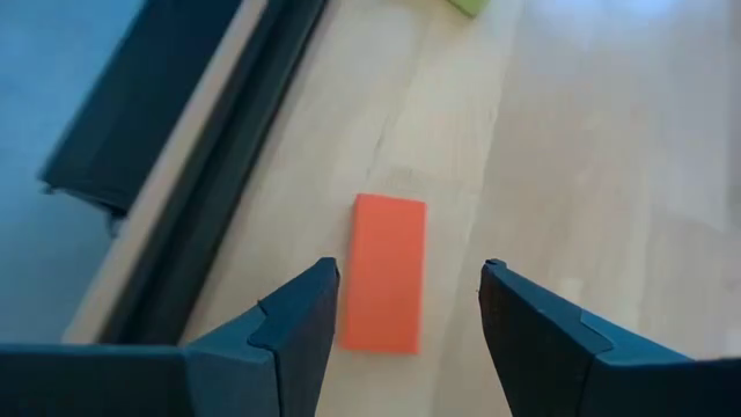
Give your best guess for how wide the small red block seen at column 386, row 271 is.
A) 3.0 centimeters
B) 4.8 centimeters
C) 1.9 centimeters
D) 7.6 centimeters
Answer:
A
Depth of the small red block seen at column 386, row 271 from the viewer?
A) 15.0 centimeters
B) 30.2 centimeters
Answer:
A
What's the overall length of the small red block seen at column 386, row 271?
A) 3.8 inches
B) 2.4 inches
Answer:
B
